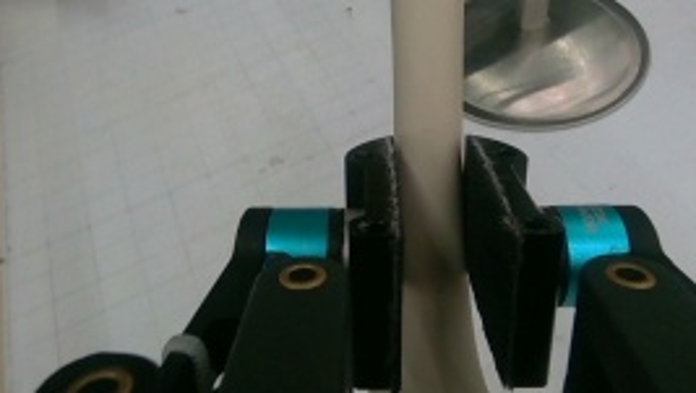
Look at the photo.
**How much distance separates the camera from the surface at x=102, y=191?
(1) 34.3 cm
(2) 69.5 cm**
(1) 34.3 cm

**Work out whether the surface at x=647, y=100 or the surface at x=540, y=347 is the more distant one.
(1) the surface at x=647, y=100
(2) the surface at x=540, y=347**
(1) the surface at x=647, y=100

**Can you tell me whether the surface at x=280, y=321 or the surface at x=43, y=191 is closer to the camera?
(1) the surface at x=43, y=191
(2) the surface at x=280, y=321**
(2) the surface at x=280, y=321

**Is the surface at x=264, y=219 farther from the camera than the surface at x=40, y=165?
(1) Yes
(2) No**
(2) No

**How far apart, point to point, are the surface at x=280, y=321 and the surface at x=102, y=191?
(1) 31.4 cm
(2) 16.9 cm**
(1) 31.4 cm

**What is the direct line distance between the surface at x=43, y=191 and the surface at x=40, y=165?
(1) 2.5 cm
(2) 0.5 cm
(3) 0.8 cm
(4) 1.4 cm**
(1) 2.5 cm

